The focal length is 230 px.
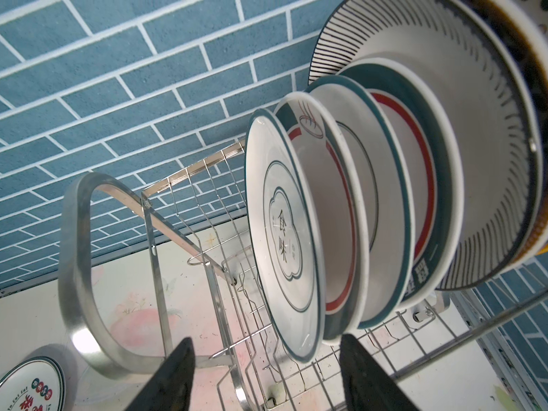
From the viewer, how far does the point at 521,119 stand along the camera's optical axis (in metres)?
0.104

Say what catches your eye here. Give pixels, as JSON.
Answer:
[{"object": "big striped plate", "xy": [484, 177]}]

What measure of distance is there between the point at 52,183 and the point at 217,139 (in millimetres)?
315

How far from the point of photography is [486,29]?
0.342ft

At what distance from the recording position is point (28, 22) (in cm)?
25.0

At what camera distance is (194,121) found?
402 mm

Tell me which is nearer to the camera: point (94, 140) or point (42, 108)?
point (42, 108)

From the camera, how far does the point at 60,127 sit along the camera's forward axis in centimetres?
34.0

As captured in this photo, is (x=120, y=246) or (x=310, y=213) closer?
(x=310, y=213)

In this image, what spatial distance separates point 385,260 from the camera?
0.136 metres

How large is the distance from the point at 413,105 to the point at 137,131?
1.322 ft

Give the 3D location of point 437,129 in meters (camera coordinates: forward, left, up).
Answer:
(0.125, -0.083, 0.036)

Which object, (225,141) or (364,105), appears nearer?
(364,105)

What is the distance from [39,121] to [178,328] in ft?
1.431

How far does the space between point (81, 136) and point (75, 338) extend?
1.169ft

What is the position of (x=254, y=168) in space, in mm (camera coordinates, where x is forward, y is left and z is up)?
(226, 20, 33)

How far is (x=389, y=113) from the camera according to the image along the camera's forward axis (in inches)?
6.01

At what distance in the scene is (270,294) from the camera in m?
0.236
